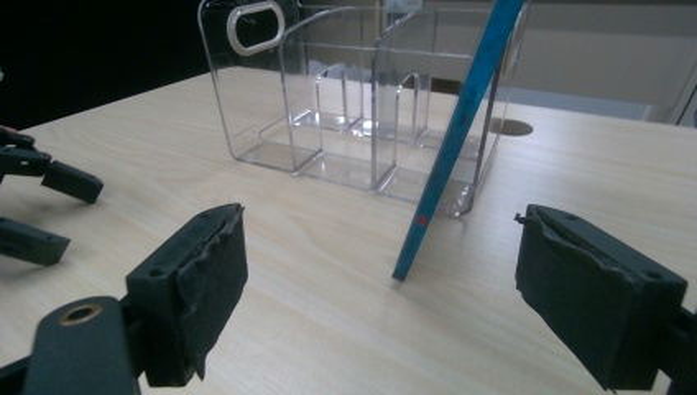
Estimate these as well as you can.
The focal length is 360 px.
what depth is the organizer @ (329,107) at Around 0.47 m
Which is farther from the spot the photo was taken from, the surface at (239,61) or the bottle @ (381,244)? No bottle in this image
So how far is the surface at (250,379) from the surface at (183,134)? Around 0.34 m
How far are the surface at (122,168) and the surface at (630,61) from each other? Around 1.52 m
